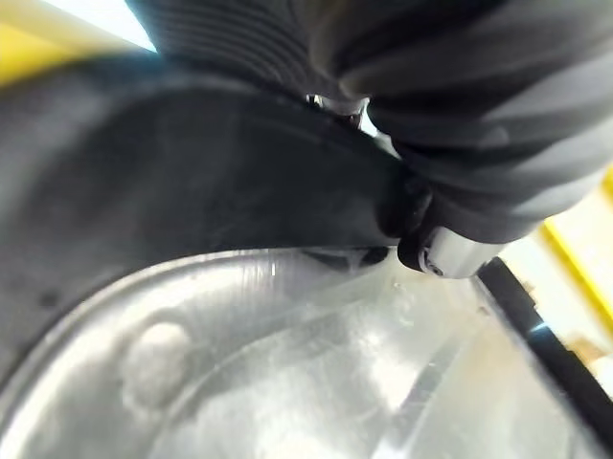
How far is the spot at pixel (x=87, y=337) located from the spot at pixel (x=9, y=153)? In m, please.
~0.070m

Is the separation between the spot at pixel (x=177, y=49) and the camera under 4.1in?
yes

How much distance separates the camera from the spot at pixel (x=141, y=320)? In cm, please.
~12.8cm

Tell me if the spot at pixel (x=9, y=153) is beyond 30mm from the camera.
yes

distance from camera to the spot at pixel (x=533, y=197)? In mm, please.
~70mm

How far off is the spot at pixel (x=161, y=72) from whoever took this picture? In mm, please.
~77mm

